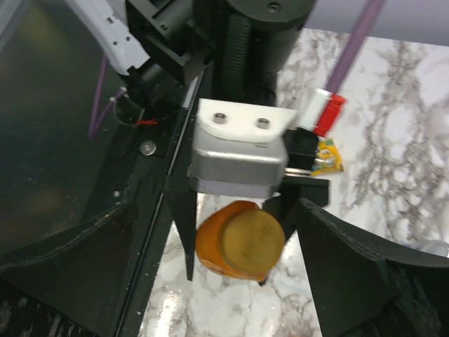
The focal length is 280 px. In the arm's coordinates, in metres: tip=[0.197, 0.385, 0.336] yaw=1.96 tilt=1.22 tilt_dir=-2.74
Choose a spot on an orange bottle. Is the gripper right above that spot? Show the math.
Orange bottle: at (240, 240)
Where the gripper would land: (215, 206)
Error right in the picture ≈ 0.014 m
Error up in the picture ≈ -0.016 m
Picture right, in the arm's axes = (cos(yaw), sin(yaw)) = (cos(1.96), sin(1.96)) = (-0.379, 0.925)
Picture up, in the arm's axes = (-sin(yaw), cos(yaw)) = (-0.925, -0.379)
Move = error right × picture right + error up × picture up = 0.014 × (-0.379, 0.925) + (-0.016) × (-0.925, -0.379) = (0.009, 0.019) m
Target = tip + move = (0.197, 0.385) + (0.009, 0.019) = (0.206, 0.404) m
Length of the move = √(0.009² + 0.019²) = 0.021 m
Lined up (within 0.02 m)? 0.021 ≥ 0.02, so no
